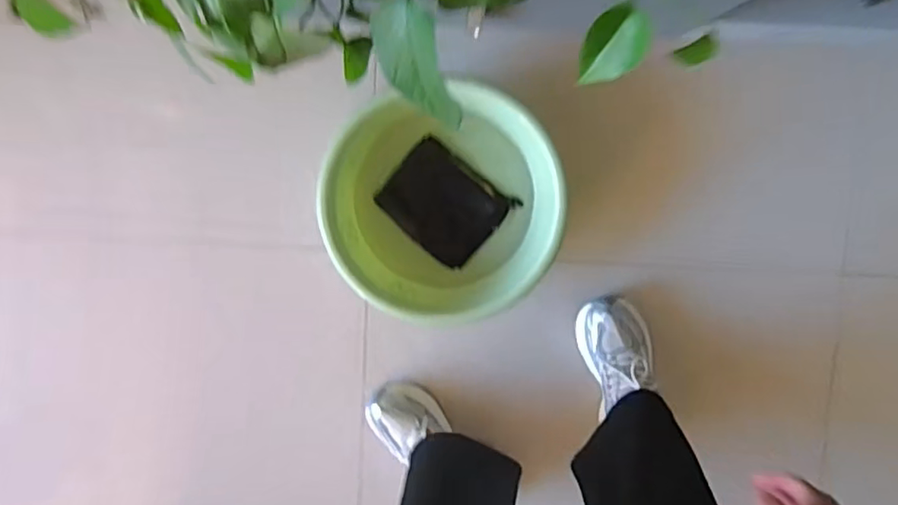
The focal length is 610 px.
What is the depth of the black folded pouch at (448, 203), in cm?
100.6
